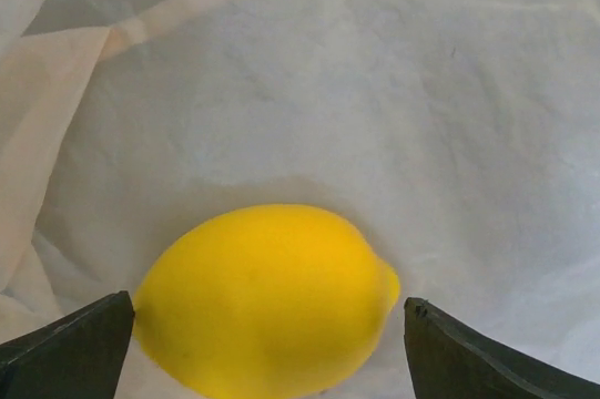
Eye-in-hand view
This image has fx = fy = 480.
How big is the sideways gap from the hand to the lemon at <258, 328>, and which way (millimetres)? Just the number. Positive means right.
-2

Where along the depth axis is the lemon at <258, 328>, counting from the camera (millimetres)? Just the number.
157

